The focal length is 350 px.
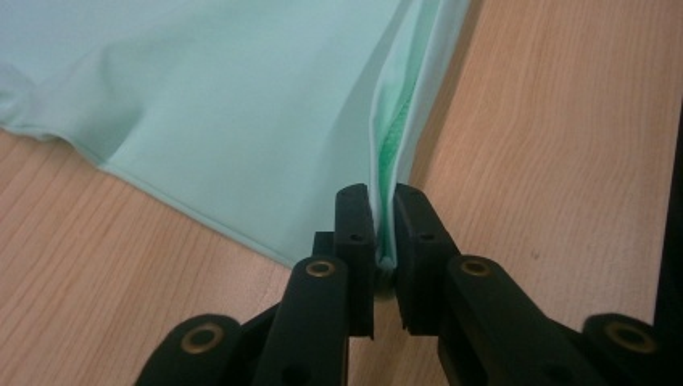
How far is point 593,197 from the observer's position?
12.3cm

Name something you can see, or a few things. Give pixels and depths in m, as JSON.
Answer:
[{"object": "folded hem", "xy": [385, 151], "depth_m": 0.117}]

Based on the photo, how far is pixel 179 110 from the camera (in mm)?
135

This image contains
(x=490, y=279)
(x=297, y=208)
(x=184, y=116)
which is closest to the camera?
(x=490, y=279)

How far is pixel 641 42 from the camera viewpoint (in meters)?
0.145

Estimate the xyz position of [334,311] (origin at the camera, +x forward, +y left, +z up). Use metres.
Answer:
(0.061, 0.001, -0.021)

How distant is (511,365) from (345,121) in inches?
3.78

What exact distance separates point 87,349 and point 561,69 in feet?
0.682

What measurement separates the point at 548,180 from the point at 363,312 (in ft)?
0.303

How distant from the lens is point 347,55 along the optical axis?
142 millimetres

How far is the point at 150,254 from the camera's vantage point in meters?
0.129

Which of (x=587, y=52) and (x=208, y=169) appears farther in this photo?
(x=587, y=52)

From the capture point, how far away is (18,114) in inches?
5.79

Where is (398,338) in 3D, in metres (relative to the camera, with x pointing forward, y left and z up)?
(0.114, -0.019, -0.047)

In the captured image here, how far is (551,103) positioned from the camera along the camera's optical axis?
5.43 inches

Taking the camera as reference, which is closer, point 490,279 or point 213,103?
point 490,279

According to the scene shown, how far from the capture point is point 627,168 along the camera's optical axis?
4.96 inches

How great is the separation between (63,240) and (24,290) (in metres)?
0.021
